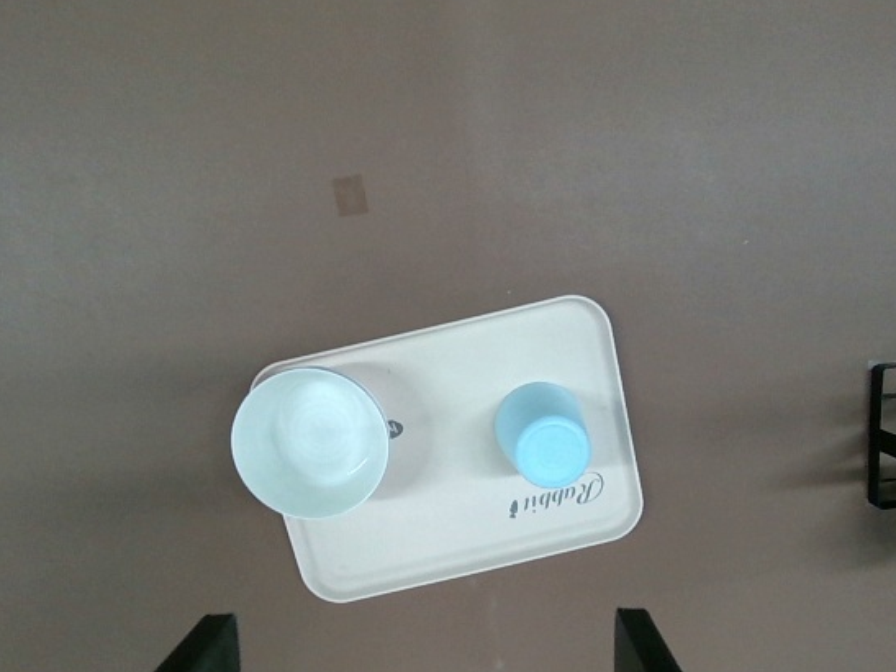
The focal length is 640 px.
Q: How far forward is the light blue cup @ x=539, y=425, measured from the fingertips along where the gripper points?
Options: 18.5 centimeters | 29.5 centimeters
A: 29.5 centimeters
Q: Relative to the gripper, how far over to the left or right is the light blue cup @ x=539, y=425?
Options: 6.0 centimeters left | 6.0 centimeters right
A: 6.0 centimeters right
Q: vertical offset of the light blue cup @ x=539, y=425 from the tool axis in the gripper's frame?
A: 0.6 centimeters up
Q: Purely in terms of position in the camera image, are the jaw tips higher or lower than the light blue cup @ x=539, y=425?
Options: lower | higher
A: lower
